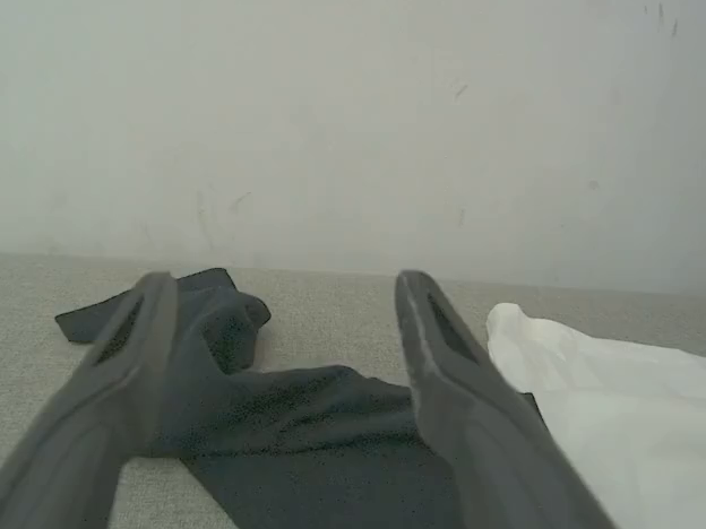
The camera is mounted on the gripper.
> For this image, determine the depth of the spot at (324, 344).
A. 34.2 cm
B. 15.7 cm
A.
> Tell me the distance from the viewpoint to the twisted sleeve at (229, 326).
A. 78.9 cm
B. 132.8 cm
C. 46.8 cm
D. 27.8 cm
D.
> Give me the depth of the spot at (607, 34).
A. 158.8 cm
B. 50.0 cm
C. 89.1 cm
B.
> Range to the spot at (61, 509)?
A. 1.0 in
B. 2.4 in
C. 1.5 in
B.
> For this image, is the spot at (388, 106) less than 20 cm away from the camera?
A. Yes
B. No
B.
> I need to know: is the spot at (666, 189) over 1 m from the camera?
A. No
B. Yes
A.
